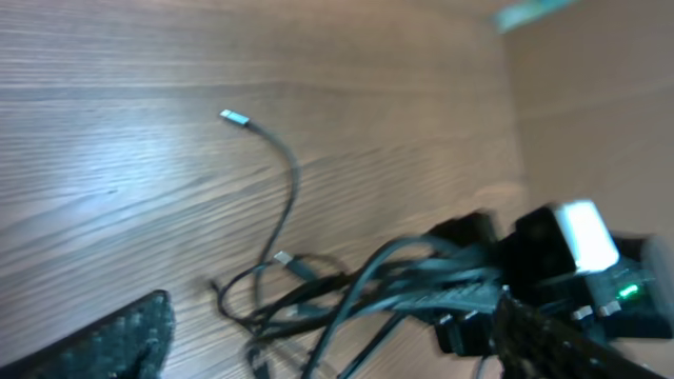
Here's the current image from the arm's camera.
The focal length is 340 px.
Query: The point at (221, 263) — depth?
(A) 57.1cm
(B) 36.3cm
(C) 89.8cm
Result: B
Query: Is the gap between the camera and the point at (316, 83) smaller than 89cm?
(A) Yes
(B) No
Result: A
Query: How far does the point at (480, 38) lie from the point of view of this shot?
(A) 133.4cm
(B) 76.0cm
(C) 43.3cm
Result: B
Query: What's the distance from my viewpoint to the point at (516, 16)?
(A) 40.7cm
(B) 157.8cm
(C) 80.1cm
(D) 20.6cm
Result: C
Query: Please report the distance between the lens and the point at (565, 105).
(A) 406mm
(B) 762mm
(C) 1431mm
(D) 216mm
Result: B
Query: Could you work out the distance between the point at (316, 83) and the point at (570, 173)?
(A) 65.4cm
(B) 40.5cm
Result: A
